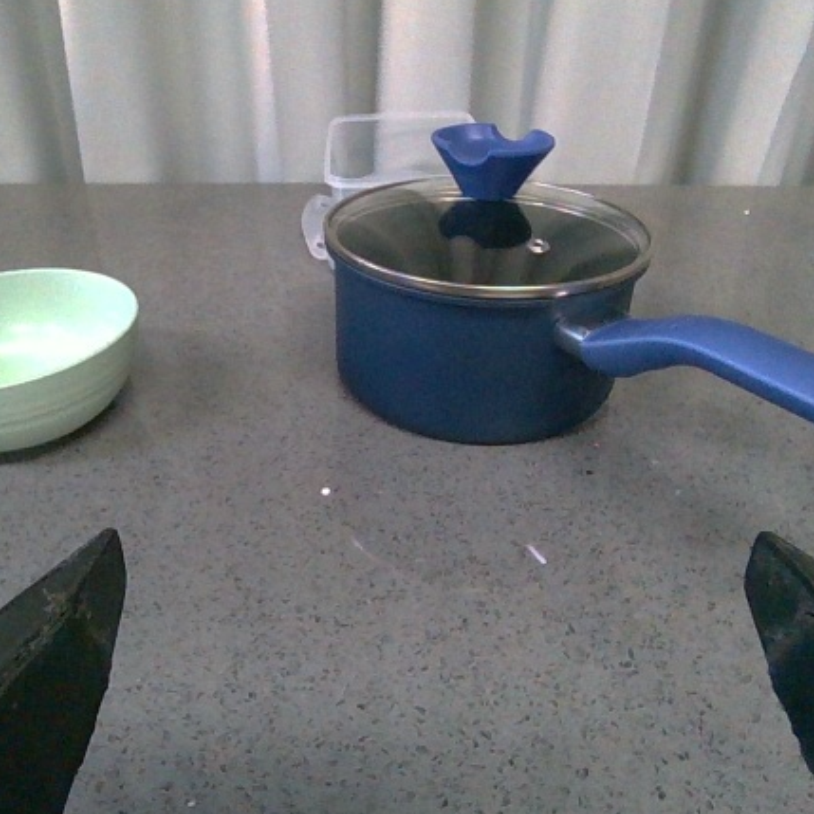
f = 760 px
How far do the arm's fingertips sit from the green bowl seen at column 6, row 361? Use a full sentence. Measured from the fingertips, the green bowl is 0.395 m away.
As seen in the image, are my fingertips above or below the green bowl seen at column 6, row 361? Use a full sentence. The fingertips appear below the green bowl seen at column 6, row 361 in the image.
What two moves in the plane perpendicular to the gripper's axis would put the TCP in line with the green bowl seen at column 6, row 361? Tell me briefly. Go 0.212 m left and 0.137 m down.
